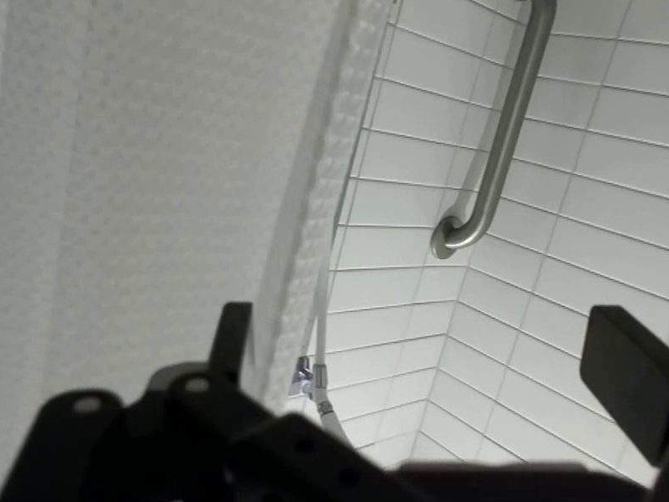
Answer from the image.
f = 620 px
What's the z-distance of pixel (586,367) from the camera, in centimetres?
Approximately 16.5 centimetres.

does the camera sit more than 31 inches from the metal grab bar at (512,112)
Yes.

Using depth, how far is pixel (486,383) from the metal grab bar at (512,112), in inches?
Approximately 19.6 inches.

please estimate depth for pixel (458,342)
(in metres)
Approximately 1.207 metres.

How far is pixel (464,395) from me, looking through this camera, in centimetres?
Approximately 120.4 centimetres.

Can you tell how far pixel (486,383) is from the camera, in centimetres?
Approximately 117.0 centimetres.

